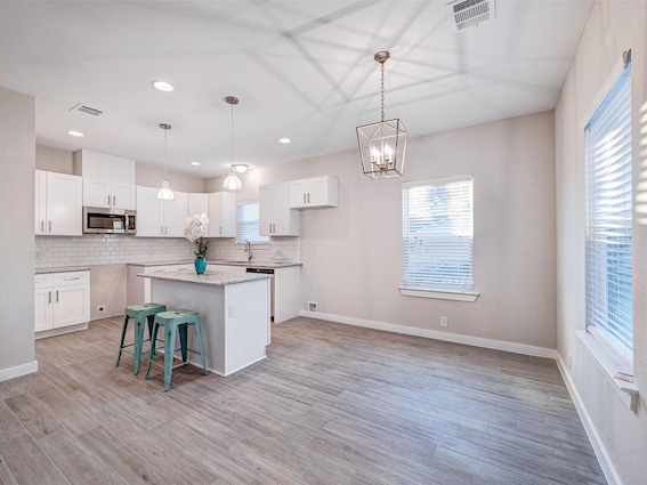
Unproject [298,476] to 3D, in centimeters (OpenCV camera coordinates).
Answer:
(-15, 135, 174)

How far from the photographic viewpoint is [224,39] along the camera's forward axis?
2.26m

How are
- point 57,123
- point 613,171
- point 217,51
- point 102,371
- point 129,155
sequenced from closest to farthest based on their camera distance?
point 613,171, point 217,51, point 102,371, point 57,123, point 129,155

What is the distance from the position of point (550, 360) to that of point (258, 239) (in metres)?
4.99

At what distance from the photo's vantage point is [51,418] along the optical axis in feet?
7.43

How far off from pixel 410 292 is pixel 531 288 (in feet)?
4.72

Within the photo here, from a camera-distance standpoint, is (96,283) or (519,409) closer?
(519,409)

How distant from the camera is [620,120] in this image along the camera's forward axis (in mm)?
1769

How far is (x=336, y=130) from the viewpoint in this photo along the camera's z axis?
4132 millimetres

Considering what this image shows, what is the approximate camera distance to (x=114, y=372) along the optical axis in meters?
3.07

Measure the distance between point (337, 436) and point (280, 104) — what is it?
317 centimetres

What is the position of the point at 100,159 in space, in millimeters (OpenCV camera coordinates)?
(-3756, -1402, 5014)

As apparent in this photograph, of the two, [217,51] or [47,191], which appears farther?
[47,191]

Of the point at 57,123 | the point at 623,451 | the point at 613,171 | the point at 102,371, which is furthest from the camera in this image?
the point at 57,123

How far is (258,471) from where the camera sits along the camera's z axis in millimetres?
1767

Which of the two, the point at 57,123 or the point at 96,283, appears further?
the point at 96,283

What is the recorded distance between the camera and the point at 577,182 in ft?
8.20

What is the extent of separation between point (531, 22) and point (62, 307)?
20.5 feet

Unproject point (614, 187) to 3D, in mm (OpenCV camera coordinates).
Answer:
(1790, -337, 1883)

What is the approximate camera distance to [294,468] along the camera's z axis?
5.90ft

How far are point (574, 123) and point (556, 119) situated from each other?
0.96m

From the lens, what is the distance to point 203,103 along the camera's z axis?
326cm

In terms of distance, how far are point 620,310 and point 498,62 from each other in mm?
2105
